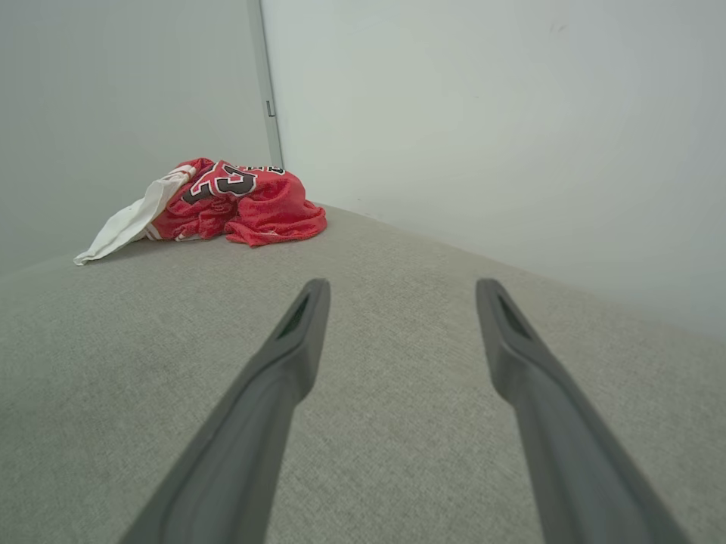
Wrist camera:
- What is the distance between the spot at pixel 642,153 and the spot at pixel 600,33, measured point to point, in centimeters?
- 15.6 centimeters.
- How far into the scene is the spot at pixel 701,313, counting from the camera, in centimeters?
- 42.8 centimeters.
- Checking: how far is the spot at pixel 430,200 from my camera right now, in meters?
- 0.683 meters.
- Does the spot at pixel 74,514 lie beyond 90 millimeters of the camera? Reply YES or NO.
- YES.
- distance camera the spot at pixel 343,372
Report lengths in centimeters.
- 25.6 centimeters.
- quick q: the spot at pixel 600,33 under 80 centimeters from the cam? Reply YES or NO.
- YES.
